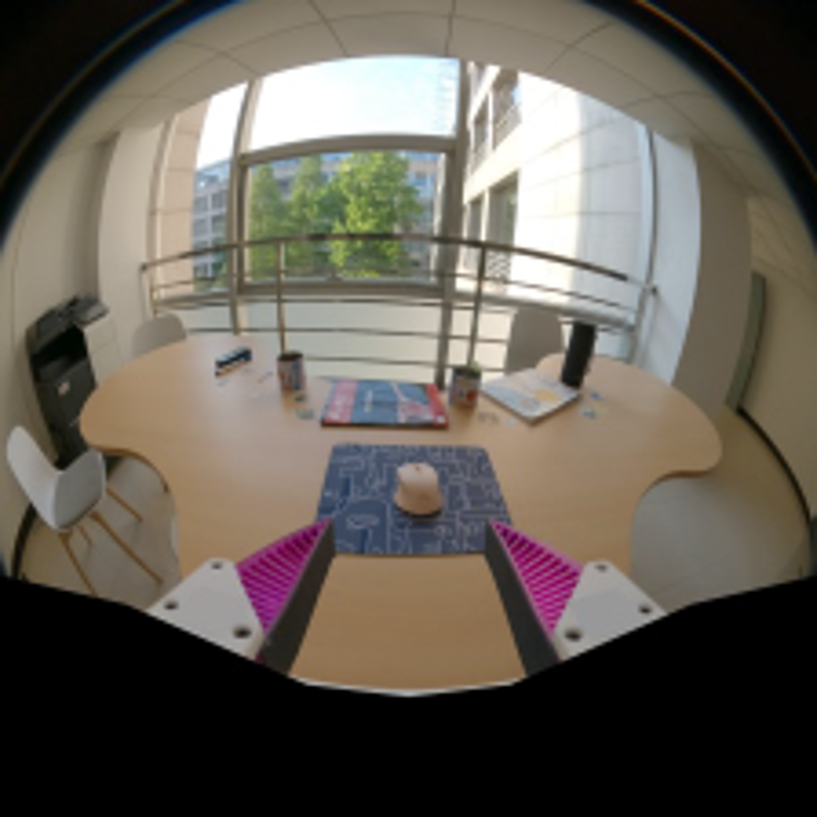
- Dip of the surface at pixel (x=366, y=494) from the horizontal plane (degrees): 1
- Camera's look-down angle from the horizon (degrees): 31
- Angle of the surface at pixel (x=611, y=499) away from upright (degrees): 90
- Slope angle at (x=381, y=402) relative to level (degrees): 0
